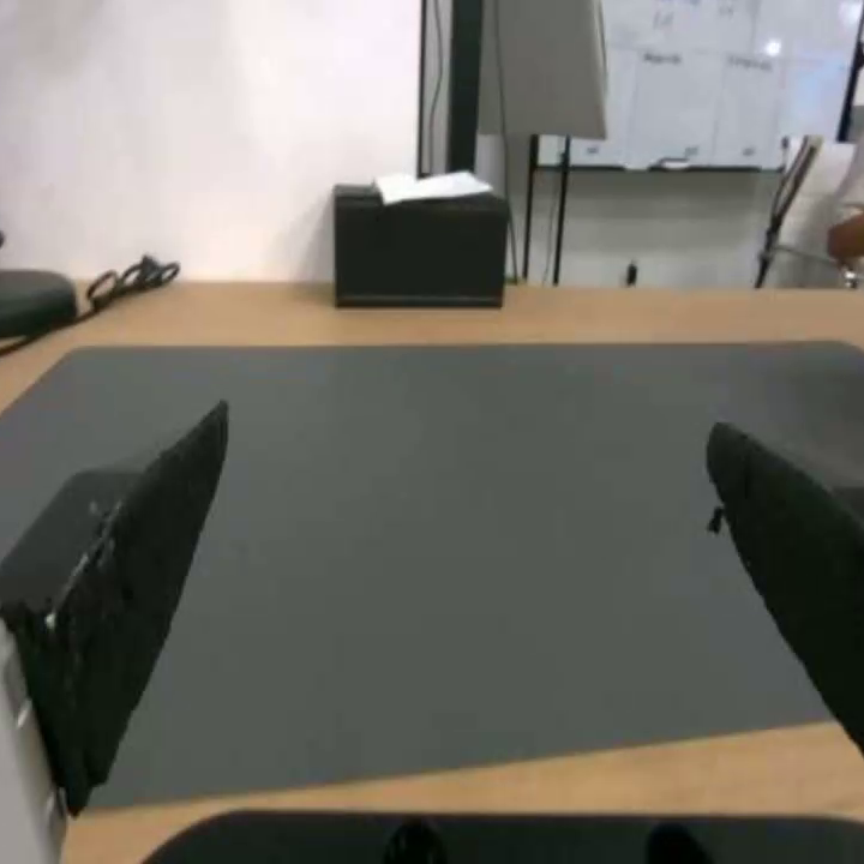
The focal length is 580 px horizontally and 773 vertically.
Report the depth value at the black tissue box at x=419, y=244.
Answer: roughly 64.1 centimeters
Quick question, how long is the black tissue box at x=419, y=244?
Answer: roughly 19.6 centimeters
